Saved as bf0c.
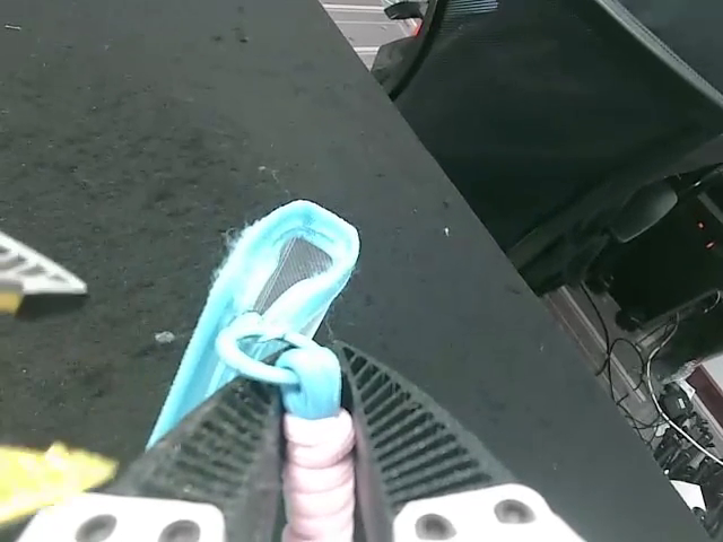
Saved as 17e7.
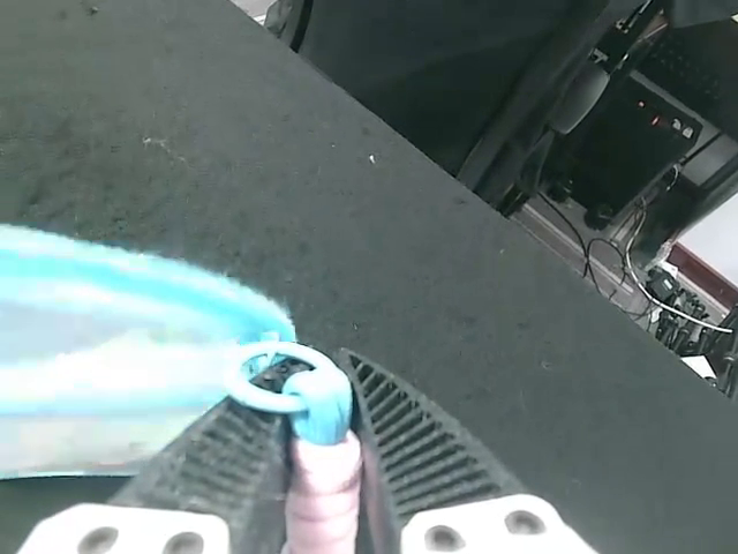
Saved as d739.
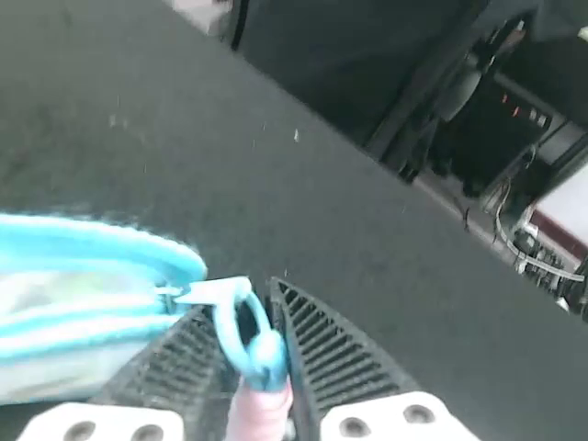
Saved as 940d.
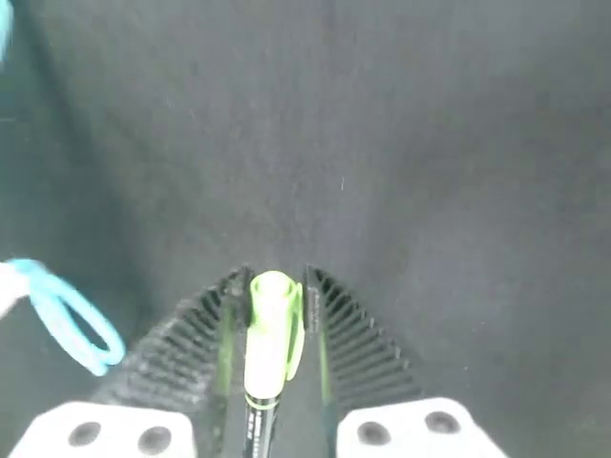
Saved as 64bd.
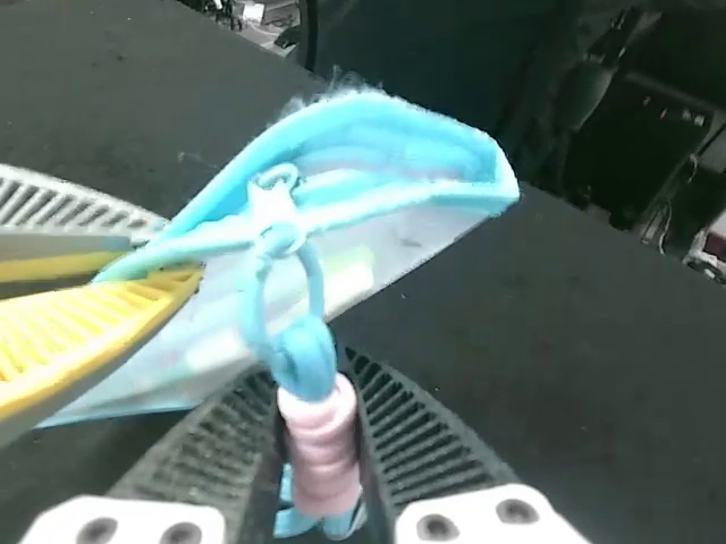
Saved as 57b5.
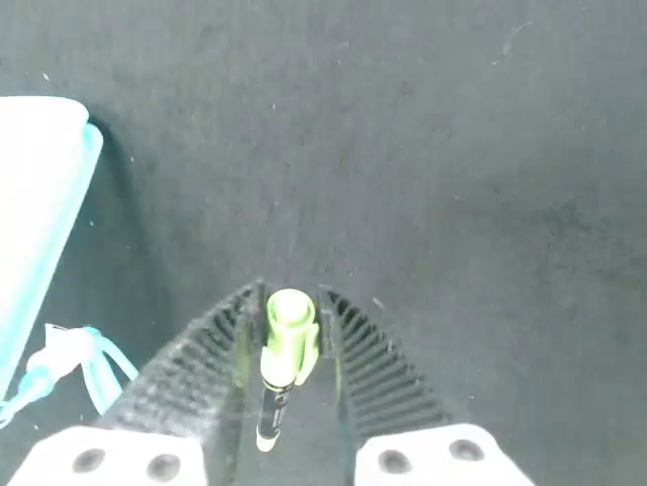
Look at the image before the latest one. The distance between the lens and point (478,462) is nine centimetres.
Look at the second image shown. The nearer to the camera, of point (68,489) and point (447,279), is point (68,489).
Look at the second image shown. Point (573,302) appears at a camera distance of forty-three centimetres.
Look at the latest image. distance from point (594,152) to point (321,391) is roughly twenty-one centimetres
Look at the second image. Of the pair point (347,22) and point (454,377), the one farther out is point (347,22).
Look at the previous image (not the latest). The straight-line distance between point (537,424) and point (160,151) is thirty-three centimetres.
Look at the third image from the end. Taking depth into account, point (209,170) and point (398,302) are twelve centimetres apart.
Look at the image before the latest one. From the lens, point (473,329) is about thirty-four centimetres away.
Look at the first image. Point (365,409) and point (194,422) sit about three centimetres from each other.
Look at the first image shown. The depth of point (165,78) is forty-five centimetres.
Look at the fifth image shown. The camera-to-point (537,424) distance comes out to thirty centimetres.
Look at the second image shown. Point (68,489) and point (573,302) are thirty-seven centimetres apart.
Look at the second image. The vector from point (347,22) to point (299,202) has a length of thirty-five centimetres.
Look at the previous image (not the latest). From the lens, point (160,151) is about forty-one centimetres away.
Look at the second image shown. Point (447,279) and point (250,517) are thirty-four centimetres apart.
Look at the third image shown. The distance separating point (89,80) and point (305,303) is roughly thirty-nine centimetres.
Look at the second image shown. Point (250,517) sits eight centimetres from the camera.
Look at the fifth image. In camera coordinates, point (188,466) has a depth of nine centimetres.
